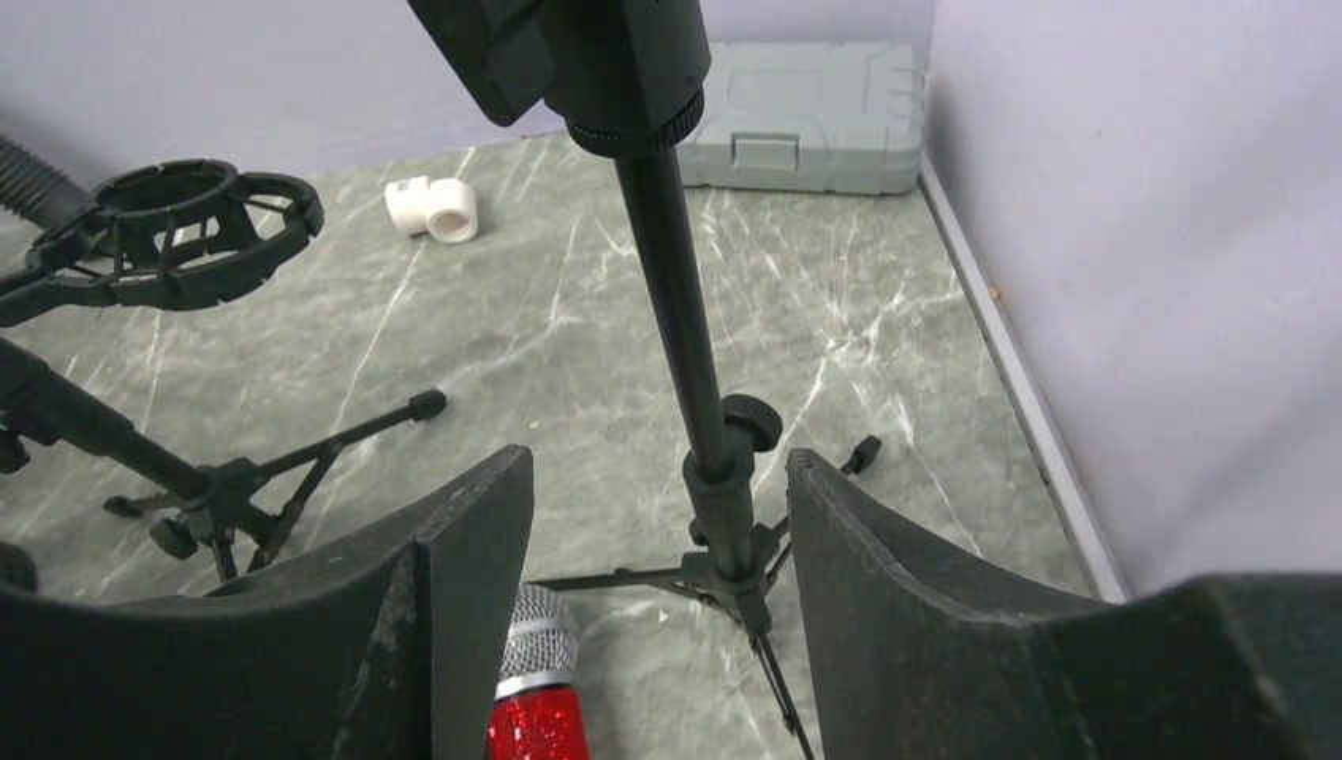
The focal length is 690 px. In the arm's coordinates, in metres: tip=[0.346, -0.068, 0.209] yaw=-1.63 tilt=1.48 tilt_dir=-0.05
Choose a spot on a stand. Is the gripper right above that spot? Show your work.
Stand: at (53, 412)
Spot straight below the gripper: (656, 463)
Gap right in the picture ≈ -0.235 m
Gap up in the picture ≈ 0.063 m
Picture right, in the arm's axes = (cos(yaw), sin(yaw)) = (cos(-1.63), sin(-1.63)) = (-0.059, -0.998)
Picture up, in the arm's axes = (-sin(yaw), cos(yaw)) = (0.998, -0.059)
Move = gap right * picture right + gap up * picture up = -0.235 * (-0.059, -0.998) + 0.063 * (0.998, -0.059) = (0.077, 0.231) m
Goal = tip + move = (0.346, -0.068) + (0.077, 0.231) = (0.423, 0.163) m
Distance to move = sqrt(0.077^2 + 0.231^2) = 0.243 m
Lined up (within 0.02 m)? 0.243 >= 0.02, so no
